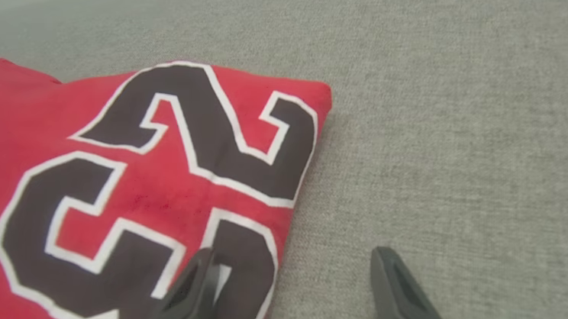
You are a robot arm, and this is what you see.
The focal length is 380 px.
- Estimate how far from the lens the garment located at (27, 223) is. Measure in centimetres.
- ~10.2 cm
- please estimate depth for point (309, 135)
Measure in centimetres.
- ~12.5 cm
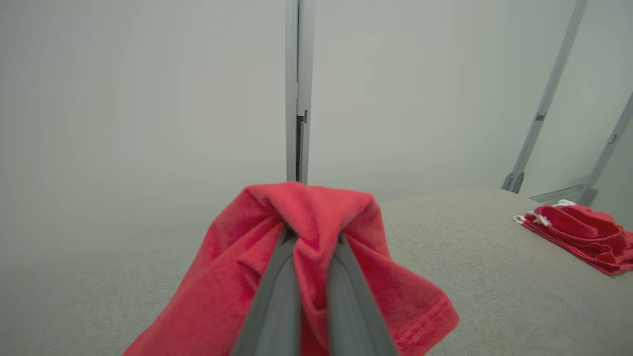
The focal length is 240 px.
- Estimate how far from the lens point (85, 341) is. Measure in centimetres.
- ~21.8 cm
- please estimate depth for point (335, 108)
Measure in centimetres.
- ~71.5 cm
